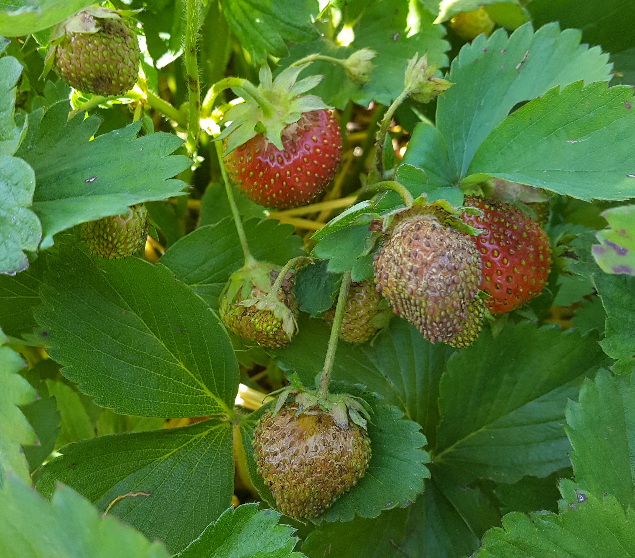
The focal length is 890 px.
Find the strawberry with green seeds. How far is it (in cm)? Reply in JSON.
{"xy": [281, 141], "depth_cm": 23.5}
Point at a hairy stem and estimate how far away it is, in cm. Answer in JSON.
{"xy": [334, 335], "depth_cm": 22.0}
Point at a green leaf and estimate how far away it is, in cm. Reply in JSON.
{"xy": [136, 336], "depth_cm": 23.5}
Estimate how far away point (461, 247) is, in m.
0.20
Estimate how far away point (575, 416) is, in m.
0.22
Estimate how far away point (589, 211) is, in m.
0.31
